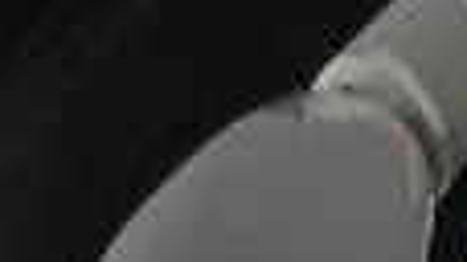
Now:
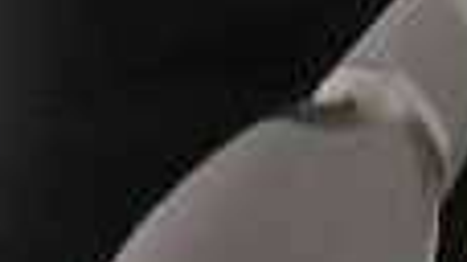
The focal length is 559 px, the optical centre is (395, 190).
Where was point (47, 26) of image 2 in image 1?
[7, 241]
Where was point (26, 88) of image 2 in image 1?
out of view
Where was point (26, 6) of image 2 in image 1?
out of view
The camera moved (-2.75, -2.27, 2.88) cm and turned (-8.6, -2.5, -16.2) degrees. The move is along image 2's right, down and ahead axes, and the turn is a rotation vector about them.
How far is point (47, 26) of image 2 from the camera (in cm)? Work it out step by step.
In image 1: (7, 241)
Lens distortion: too large to triangulate
Estimated depth ≈ 109.8 cm
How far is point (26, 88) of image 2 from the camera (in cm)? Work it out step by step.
In image 1: out of view, so can't triangulate
Estimated depth ≈ 107.0 cm
